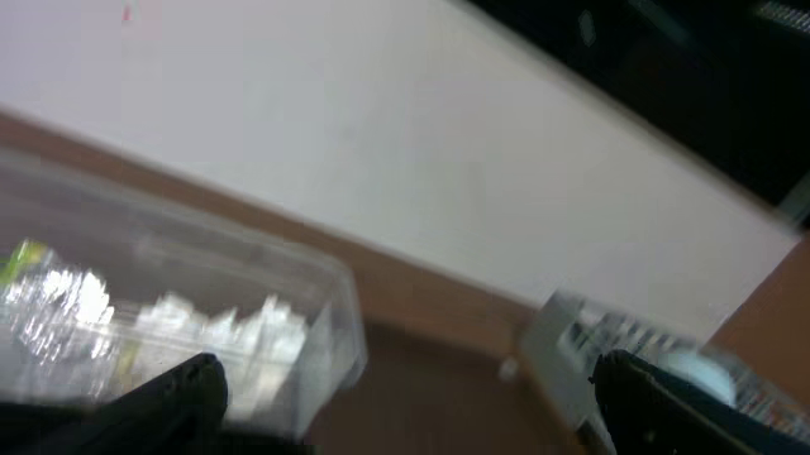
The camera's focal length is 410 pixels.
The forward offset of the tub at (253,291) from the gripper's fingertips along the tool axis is 21.1 centimetres.
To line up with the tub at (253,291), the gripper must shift left.
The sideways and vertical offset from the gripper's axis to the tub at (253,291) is 12.8 centimetres left and 12.4 centimetres down.
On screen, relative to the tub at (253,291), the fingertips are lower.
